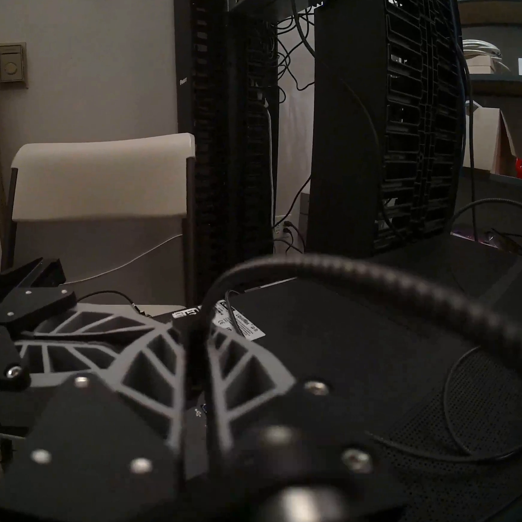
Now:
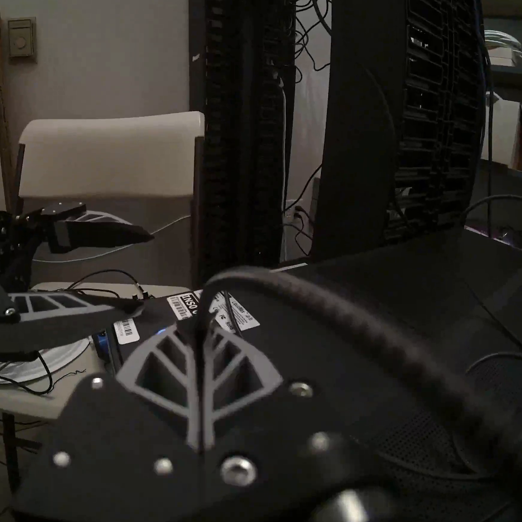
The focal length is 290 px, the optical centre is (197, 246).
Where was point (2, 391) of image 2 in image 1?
hidden
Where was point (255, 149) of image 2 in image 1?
[243, 167]
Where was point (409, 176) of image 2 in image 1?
[395, 187]
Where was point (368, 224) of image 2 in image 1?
[358, 235]
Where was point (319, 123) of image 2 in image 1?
[303, 140]
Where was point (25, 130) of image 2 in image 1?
[17, 155]
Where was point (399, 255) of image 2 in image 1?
[390, 263]
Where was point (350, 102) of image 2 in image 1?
[335, 120]
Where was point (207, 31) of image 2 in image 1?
[193, 55]
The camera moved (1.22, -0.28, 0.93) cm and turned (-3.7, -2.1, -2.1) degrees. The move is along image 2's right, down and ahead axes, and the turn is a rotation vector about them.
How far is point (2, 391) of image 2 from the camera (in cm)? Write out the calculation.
Same point in image 1: hidden, so can't triangulate
Depth: about 41.2 cm
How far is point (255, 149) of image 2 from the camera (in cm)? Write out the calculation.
Same point in image 1: (243, 167)
Lens distortion: small
Without the rotation = (243, 167) rotated by (3.7, 2.1, 2.1) degrees = (258, 148)
Shift in x = 258 - 255 = 3 px, too small to triangulate
Depth: about 100.2 cm
